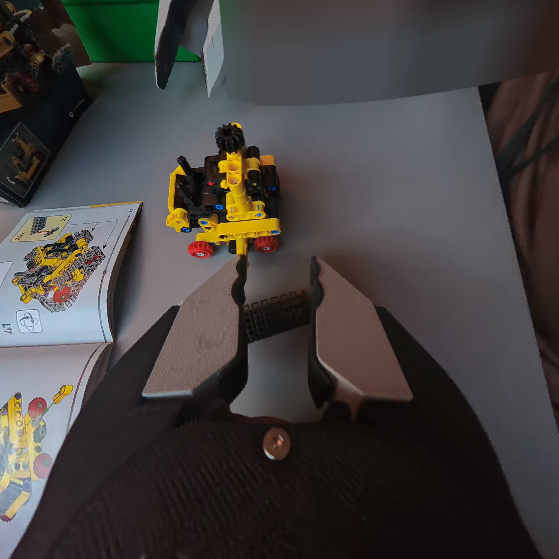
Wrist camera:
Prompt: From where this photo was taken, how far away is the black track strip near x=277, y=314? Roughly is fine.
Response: Roughly 15 cm.

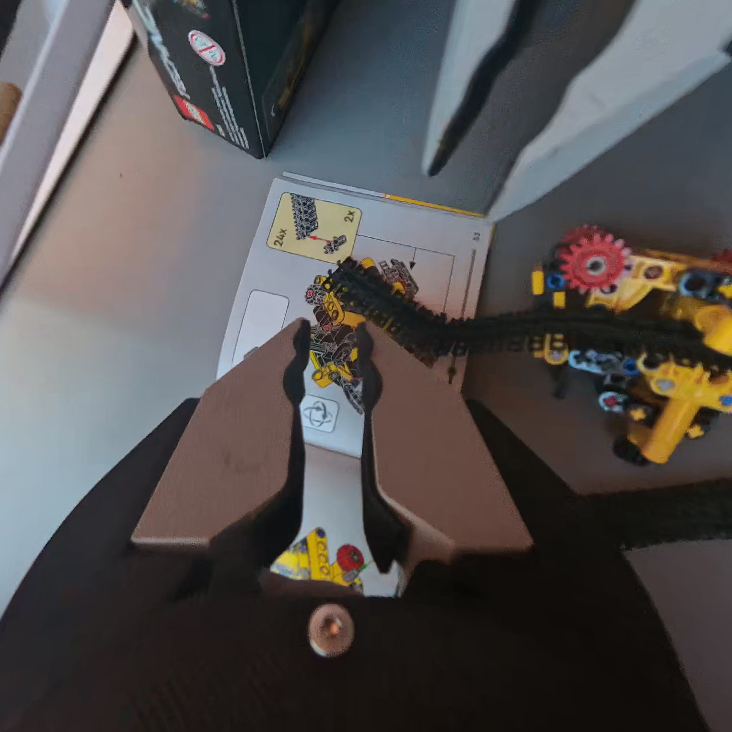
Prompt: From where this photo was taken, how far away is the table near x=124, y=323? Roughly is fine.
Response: Roughly 18 cm.

